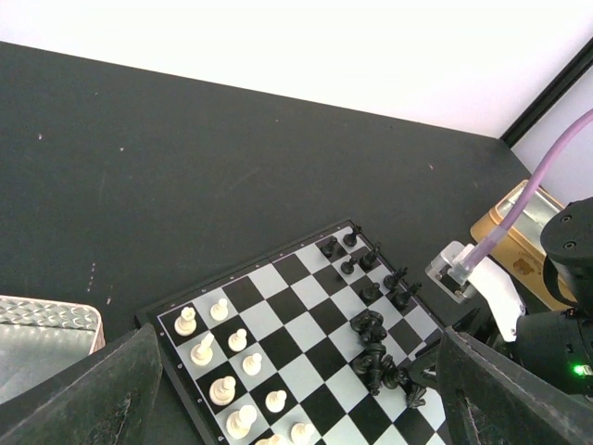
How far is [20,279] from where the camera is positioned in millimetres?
309

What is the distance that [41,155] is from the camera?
15.62 inches

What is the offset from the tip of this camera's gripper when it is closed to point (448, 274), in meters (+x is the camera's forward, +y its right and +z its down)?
(0.178, 0.114, 0.005)

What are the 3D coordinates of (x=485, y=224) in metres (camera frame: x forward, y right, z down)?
(0.555, 0.290, 0.000)

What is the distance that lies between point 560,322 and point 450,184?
44.2cm

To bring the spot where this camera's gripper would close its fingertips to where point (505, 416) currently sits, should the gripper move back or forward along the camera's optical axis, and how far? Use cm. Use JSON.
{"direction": "back", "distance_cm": 3.1}

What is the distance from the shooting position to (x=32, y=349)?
277 millimetres

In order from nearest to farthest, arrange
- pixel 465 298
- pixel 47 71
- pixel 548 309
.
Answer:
pixel 465 298 → pixel 47 71 → pixel 548 309

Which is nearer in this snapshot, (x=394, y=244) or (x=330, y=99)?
(x=394, y=244)

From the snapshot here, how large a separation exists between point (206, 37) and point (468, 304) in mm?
557

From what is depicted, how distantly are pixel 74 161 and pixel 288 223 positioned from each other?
25.6cm

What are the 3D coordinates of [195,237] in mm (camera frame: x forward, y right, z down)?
(397, -112, 14)

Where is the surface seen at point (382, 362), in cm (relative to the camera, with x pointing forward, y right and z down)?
(34.4, 8.0, 13.1)

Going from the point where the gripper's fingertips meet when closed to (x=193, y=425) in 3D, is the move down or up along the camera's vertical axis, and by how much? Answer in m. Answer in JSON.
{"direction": "down", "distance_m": 0.122}

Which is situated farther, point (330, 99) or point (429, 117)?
point (429, 117)

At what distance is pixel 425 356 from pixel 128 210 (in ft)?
1.09

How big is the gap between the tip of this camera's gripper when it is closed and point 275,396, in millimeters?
219

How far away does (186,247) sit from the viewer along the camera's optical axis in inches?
15.16

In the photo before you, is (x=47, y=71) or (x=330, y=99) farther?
(x=330, y=99)

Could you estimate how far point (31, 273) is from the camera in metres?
0.31

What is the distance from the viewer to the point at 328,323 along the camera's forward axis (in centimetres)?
36.6

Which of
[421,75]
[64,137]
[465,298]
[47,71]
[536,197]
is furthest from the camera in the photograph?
[421,75]

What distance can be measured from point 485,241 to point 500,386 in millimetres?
215

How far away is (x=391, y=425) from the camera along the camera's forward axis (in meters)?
0.32

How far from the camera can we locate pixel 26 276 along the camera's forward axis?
0.31 m

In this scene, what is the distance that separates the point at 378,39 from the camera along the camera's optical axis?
64.2cm

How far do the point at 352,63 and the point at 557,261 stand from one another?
56.5 centimetres
